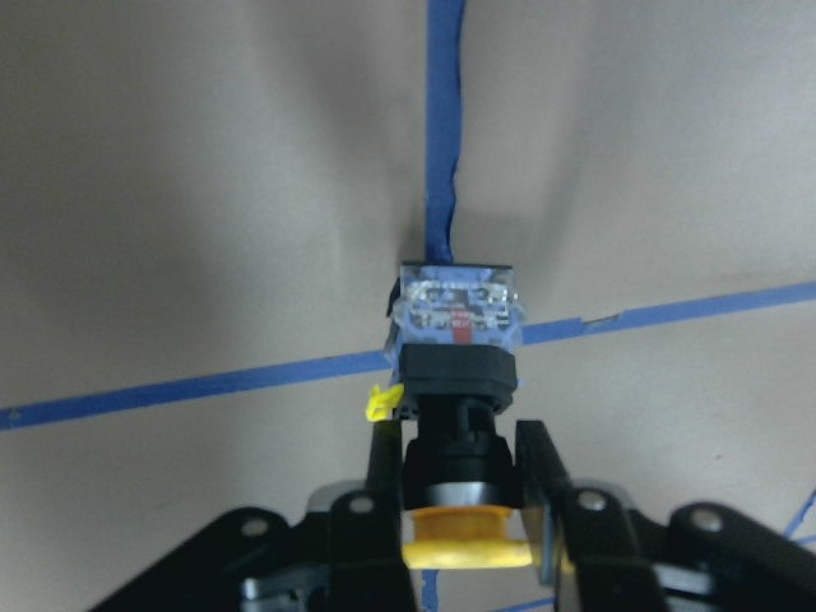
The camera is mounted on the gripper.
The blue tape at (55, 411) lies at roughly 20 centimeters from the camera.
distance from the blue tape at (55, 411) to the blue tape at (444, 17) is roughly 17 centimeters
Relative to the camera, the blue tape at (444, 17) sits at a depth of 14 centimeters.
